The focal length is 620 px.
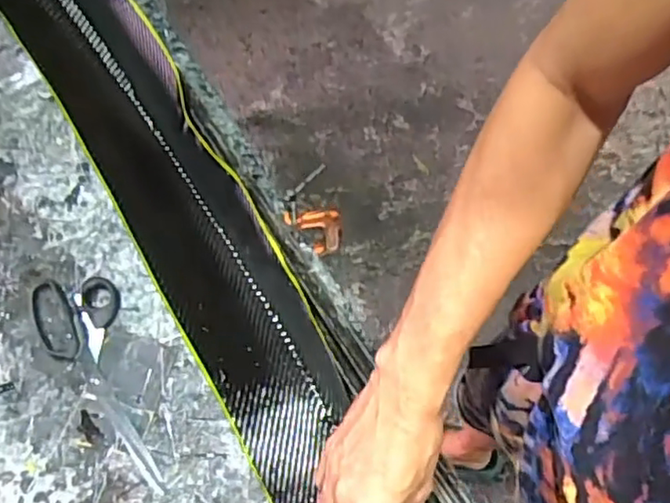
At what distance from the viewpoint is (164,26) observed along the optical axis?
0.828m

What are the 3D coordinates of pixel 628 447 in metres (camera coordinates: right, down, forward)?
(0.152, 0.101, 0.319)

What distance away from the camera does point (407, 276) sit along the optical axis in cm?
149.7

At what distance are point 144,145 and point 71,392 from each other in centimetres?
27.1

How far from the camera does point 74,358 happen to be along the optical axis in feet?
2.044

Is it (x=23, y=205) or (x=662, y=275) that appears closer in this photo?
(x=662, y=275)

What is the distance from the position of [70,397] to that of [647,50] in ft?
1.883

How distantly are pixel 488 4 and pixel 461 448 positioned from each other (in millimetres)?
1386

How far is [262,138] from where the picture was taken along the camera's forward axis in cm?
174.5

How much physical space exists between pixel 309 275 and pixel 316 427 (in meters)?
0.141

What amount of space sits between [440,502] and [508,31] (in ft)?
5.536

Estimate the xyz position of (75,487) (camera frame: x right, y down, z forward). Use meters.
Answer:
(-0.243, 0.221, 0.590)

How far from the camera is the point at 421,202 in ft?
5.231

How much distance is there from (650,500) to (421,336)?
0.157 meters

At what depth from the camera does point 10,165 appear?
0.739 m

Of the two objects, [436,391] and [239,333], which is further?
[239,333]

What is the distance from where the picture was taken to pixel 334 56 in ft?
6.324

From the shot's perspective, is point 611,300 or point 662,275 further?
point 611,300

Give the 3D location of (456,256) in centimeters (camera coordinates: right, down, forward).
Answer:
(7.8, 0.3, 39.7)

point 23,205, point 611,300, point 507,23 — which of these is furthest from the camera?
point 507,23

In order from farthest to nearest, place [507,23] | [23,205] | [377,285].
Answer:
[507,23]
[377,285]
[23,205]

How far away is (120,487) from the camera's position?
1.925ft

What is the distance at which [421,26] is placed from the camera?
1943 millimetres
